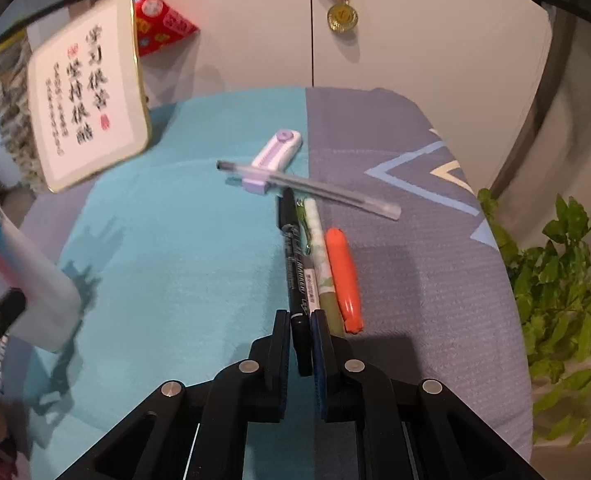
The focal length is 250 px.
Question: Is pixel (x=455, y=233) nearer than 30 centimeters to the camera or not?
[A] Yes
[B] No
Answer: A

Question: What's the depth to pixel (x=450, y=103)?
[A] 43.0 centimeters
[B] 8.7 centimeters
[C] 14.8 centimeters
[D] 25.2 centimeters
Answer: A

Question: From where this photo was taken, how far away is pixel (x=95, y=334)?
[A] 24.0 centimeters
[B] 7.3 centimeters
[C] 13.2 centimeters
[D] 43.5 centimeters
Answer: C

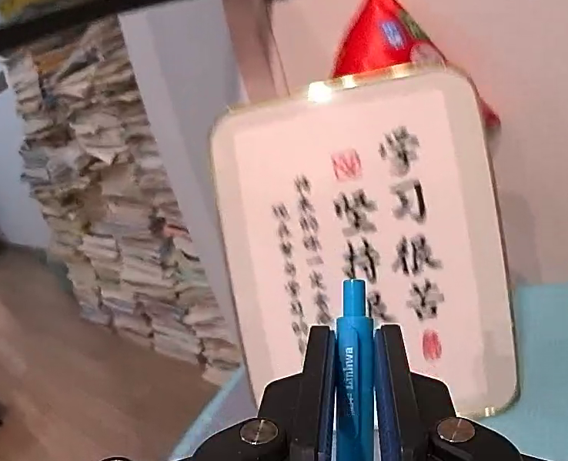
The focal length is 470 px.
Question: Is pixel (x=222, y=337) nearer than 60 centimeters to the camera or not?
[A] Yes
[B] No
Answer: B

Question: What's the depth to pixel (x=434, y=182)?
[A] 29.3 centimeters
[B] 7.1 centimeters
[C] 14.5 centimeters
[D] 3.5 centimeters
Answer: A

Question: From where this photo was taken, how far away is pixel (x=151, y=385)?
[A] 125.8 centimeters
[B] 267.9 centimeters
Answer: A

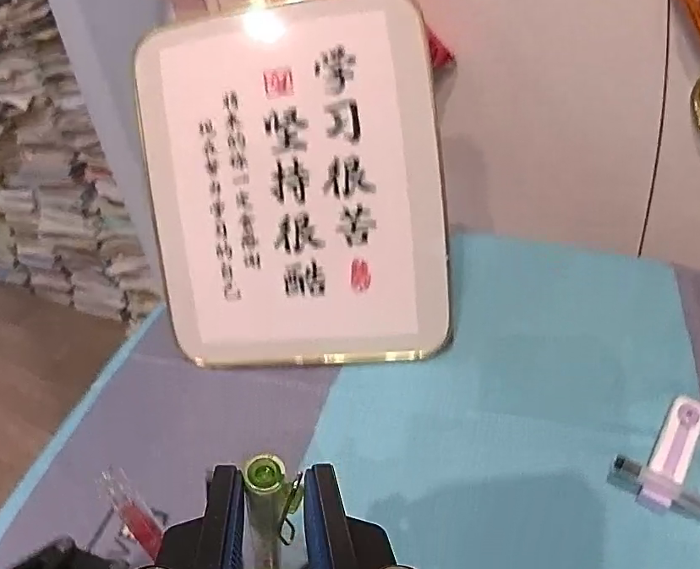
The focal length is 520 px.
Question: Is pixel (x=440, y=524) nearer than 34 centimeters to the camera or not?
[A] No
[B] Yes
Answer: B

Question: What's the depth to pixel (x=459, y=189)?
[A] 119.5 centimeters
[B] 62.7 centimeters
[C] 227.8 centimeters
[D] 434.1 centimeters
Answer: B

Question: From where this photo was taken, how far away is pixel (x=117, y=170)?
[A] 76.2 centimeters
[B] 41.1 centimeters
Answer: A

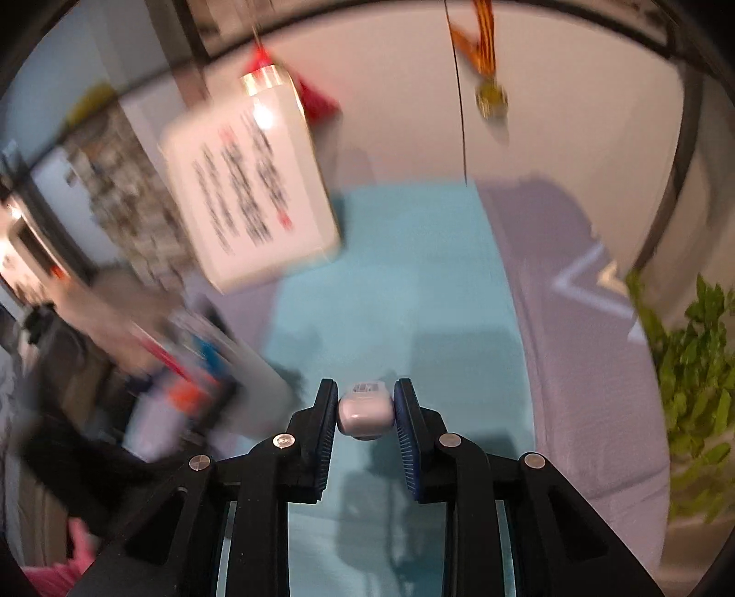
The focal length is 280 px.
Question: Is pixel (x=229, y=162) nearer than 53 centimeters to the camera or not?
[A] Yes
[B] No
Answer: A

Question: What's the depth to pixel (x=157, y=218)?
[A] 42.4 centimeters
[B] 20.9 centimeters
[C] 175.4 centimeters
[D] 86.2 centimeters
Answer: D

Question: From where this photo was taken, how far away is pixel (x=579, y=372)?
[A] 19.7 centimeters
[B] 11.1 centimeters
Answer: A

